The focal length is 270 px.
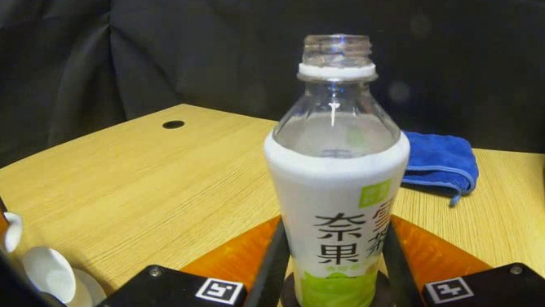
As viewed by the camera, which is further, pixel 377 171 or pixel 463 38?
pixel 463 38

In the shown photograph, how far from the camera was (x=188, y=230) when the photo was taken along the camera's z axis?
0.277 meters

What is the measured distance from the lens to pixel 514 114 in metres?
0.279

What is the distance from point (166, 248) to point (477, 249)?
1.032 feet

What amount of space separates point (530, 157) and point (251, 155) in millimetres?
489

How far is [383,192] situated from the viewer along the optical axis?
0.294 feet

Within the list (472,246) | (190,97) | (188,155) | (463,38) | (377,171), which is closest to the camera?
(377,171)

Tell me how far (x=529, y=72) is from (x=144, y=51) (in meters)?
0.935

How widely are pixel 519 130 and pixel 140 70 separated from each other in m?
0.971

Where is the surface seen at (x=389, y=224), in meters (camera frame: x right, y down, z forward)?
(0.061, 0.047, 0.130)

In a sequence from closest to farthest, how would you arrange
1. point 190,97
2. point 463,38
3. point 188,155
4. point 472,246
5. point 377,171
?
point 377,171, point 472,246, point 463,38, point 188,155, point 190,97

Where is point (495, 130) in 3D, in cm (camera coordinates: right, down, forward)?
(35.8, -2.5, 31.3)

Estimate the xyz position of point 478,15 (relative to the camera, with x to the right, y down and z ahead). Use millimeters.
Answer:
(282, -211, 231)

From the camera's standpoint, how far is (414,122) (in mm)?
386

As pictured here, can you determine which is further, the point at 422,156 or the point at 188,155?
the point at 188,155

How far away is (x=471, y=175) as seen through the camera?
9.74 inches

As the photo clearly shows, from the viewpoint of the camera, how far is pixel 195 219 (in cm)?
29.5

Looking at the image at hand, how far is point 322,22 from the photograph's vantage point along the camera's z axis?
0.385 metres

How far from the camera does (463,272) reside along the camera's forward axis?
0.076 metres

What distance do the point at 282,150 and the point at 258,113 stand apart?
0.498 m

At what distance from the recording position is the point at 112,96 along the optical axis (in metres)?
0.781

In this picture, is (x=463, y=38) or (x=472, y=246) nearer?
(x=472, y=246)

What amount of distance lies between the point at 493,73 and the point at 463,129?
11.8 cm
